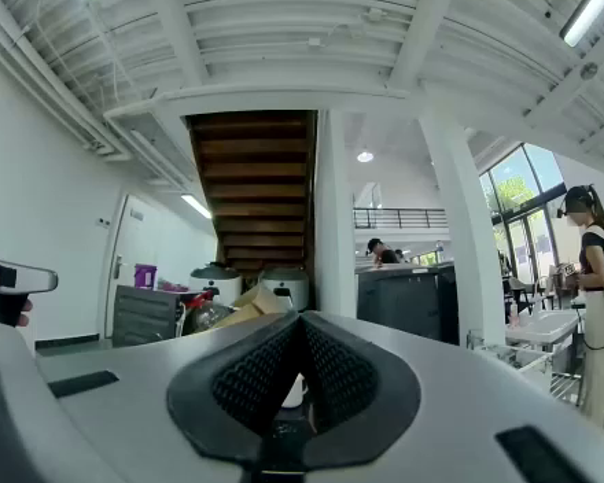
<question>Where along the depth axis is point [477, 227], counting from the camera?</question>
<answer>About 1092 millimeters</answer>
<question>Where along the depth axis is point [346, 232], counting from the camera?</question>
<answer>About 1307 millimeters</answer>
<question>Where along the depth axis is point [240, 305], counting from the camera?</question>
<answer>About 1435 millimeters</answer>
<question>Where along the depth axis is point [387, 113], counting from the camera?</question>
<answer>About 1501 millimeters</answer>
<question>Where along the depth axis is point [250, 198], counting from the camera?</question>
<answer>About 2358 millimeters</answer>
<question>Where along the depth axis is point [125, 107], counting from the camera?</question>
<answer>About 1202 millimeters</answer>
